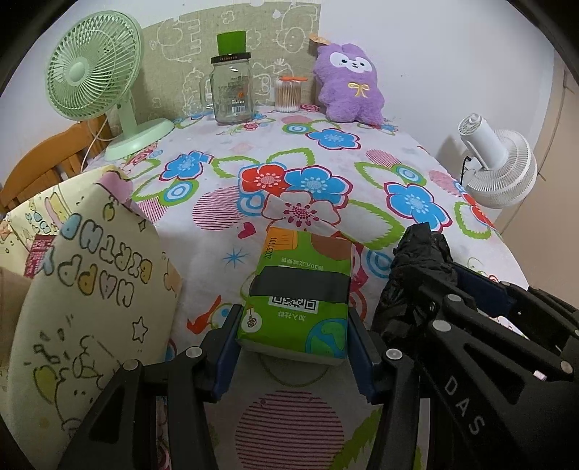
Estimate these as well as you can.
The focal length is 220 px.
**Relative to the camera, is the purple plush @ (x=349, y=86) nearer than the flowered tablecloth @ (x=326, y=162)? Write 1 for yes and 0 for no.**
0

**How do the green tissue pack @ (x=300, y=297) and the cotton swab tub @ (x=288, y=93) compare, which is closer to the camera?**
The green tissue pack.

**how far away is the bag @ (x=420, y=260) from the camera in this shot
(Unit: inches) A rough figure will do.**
5 in.

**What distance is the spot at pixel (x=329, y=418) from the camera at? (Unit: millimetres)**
96 mm.

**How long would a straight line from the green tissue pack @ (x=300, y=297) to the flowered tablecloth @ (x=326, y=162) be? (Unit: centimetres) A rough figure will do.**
20 cm.

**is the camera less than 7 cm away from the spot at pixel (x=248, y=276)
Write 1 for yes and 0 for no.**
0

